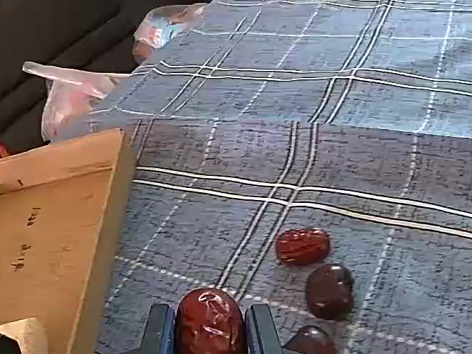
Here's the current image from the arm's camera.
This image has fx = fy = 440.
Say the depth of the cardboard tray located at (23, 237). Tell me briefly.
Roughly 354 millimetres from the viewpoint.
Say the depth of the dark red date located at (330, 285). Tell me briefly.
Roughly 209 millimetres from the viewpoint.
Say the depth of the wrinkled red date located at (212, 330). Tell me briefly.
Roughly 110 millimetres from the viewpoint.
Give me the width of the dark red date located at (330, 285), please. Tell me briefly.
Just about 24 millimetres.
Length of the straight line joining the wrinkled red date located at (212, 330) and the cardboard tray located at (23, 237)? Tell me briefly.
~291 millimetres
